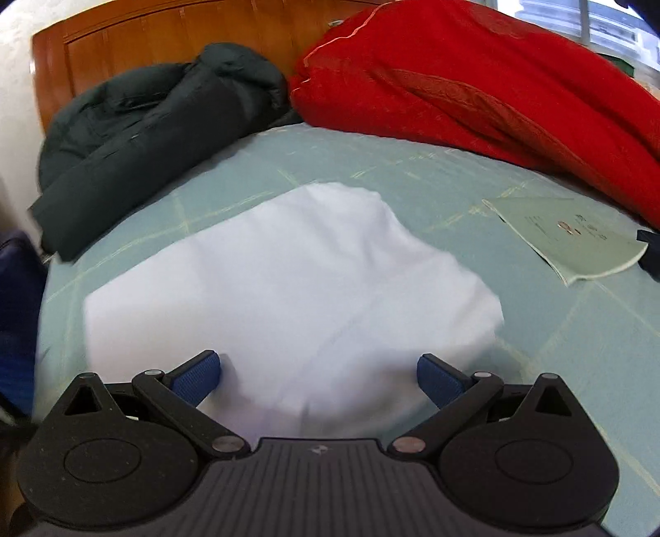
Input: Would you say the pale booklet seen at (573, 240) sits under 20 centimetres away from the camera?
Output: No.
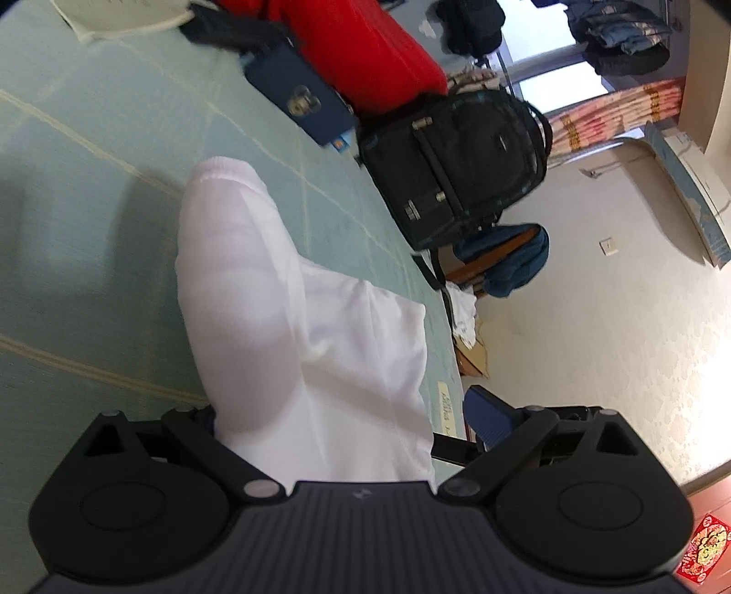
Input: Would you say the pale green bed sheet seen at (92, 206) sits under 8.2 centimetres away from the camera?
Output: No.
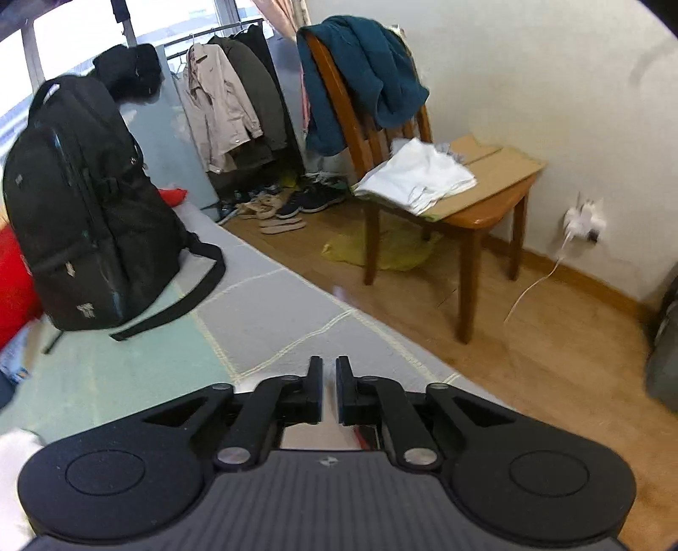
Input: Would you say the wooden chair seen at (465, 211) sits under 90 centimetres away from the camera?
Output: Yes.
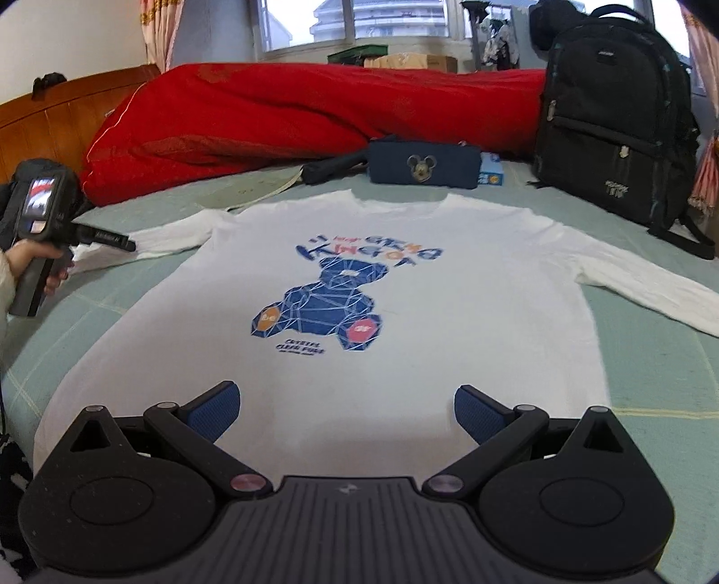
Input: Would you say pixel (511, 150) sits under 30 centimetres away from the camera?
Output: No.
